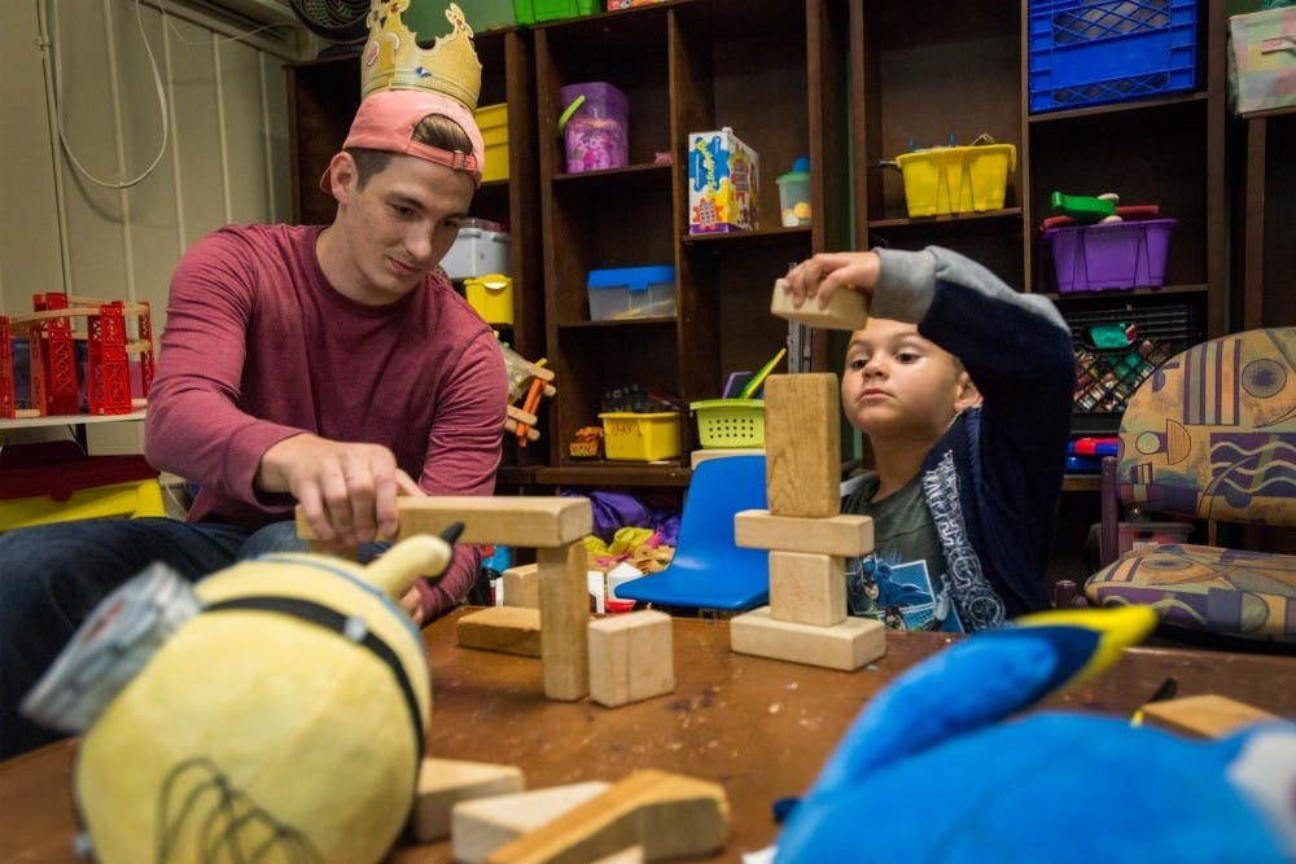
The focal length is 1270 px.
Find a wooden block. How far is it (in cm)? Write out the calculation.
Location: (491, 518)
Edge pixels: (297, 516), (592, 518)
Apparent size = √((592 - 297)² + (518 - 516)²) = 295 px
Actual size ≈ 26.4 cm
Depth = focal length · actual size / apparent size = 1270 · 26.4 / 295 = 113.7 cm
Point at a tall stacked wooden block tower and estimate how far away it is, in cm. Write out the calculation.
Location: (808, 517)
Edge pixels: (805, 662), (808, 302)
Apparent size = √((808 - 805)² + (662 - 302)²) = 360 px
Actual size ≈ 34.6 cm
Depth = focal length · actual size / apparent size = 1270 · 34.6 / 360 = 122.1 cm
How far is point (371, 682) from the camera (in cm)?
90.6
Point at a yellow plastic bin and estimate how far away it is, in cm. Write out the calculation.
Location: (957, 178)
Edge pixels: (905, 187), (1015, 167)
Apparent size = √((1015 - 905)² + (187 - 167)²) = 112 px
Actual size ≈ 22.2 cm
Depth = focal length · actual size / apparent size = 1270 · 22.2 / 112 = 251.7 cm
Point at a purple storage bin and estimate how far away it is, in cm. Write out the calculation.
Location: (1110, 254)
Edge pixels: (1054, 261), (1168, 245)
Apparent size = √((1168 - 1054)² + (261 - 245)²) = 115 px
Actual size ≈ 22.0 cm
Depth = focal length · actual size / apparent size = 1270 · 22.0 / 115 = 243.0 cm
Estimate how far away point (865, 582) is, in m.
1.542
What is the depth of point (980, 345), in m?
1.310
